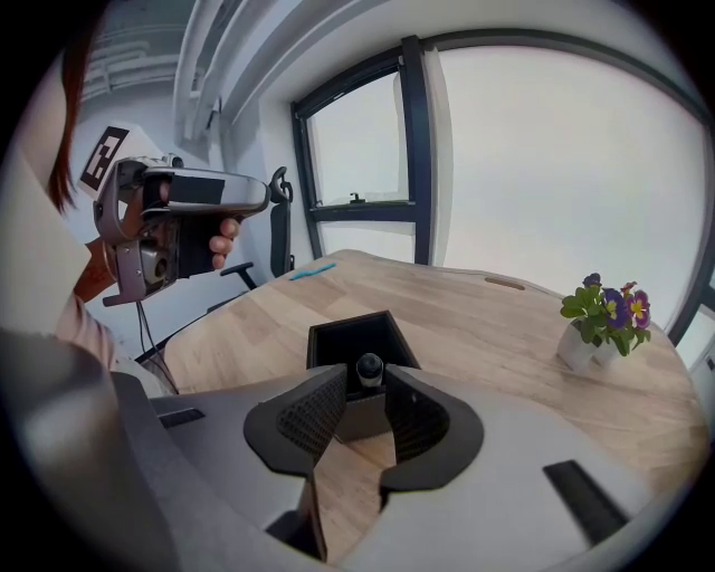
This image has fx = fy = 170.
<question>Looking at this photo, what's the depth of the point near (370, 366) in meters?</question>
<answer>I'd estimate 0.107m.</answer>
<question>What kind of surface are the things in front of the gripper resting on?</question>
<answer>They are resting on a light wood-grain tabletop.</answer>
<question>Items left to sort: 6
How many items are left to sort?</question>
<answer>6 items</answer>
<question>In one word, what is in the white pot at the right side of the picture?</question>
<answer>Flowers</answer>
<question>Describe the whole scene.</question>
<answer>A gripper with dark, textured jaws reaches over a wooden table towards an open black square container. A small potted plant stands on the right and a thin blue item lies near the far left edge of the table. On the left, a person holds another handheld gripper device, with large windows and a dark chair in the background.</answer>
